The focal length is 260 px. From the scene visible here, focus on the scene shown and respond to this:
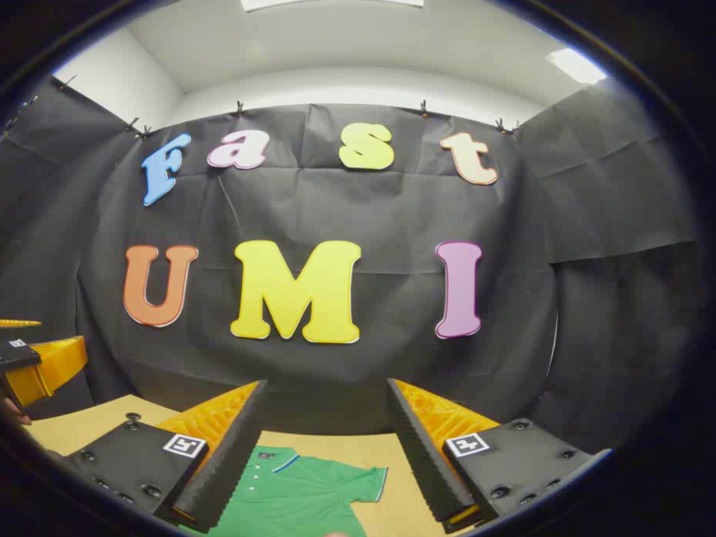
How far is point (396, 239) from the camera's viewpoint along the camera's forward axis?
0.715 meters

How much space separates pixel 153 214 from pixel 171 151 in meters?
0.353

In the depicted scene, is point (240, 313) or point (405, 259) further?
point (405, 259)

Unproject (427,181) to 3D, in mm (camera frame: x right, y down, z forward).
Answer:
(248, -338, 797)

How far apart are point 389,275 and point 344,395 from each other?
399 mm

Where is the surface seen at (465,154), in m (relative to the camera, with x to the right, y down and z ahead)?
(0.445, -0.507, 0.828)

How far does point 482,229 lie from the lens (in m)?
0.725

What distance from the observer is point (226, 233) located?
2.132 ft

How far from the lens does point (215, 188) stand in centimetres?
68.0

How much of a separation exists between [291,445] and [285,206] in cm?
80.0

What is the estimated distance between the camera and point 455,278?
0.676m

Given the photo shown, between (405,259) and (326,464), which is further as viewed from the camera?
(405,259)

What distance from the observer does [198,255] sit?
62.6cm

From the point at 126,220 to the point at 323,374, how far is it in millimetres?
939

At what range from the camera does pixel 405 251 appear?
2.313ft

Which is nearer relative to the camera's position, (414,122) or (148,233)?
(148,233)

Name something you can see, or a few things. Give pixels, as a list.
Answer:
- shirt (289,498)

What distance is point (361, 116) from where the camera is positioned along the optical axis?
0.871 m
